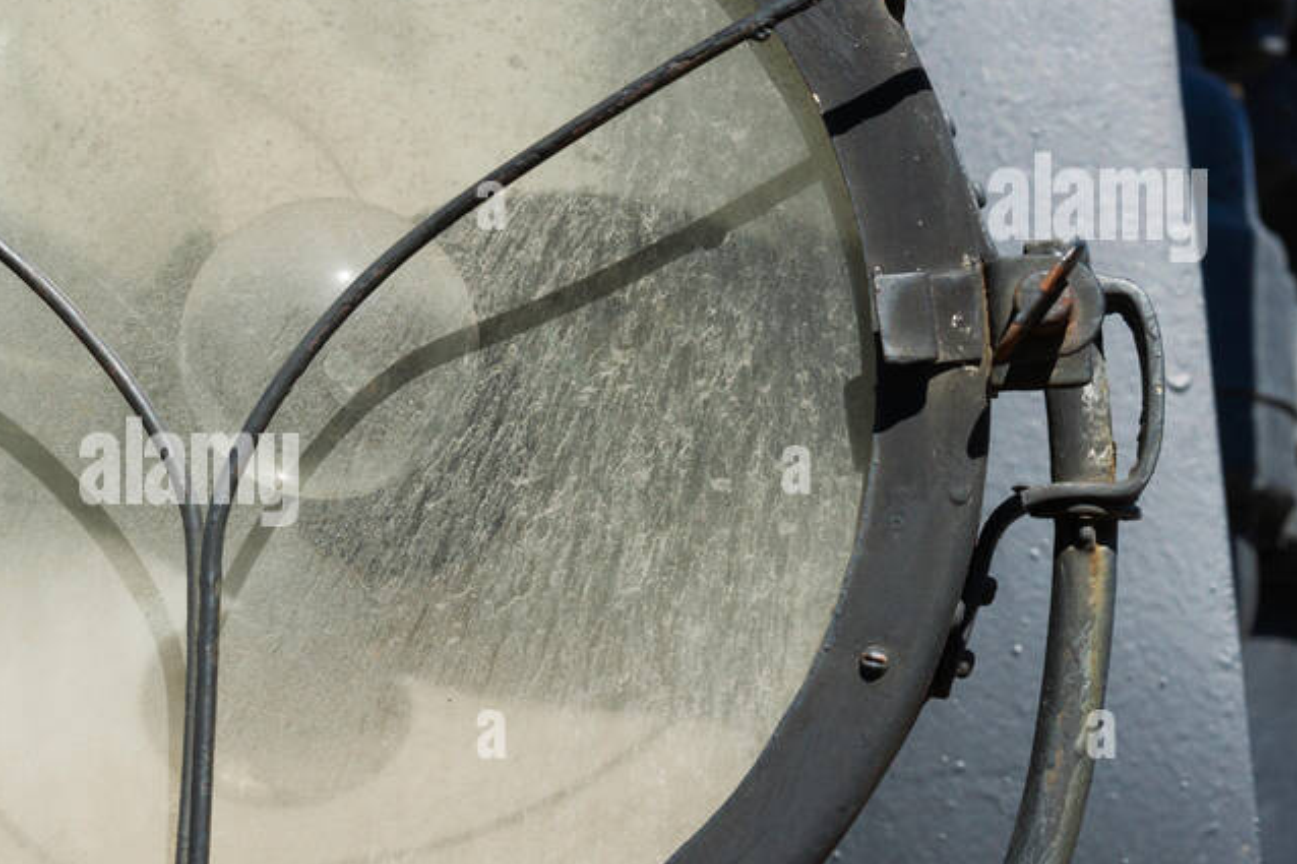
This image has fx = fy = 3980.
### How long is the metal clamp @ (1143, 427) physically?
roughly 5.2cm

### Let me check the distance from the wire guard over lens @ (206, 519) to the reflector inside lamp @ (403, 499).
roughly 5.3cm

### To grasp the metal clamp @ (1143, 427), what opening width is needed?
roughly 3.5cm

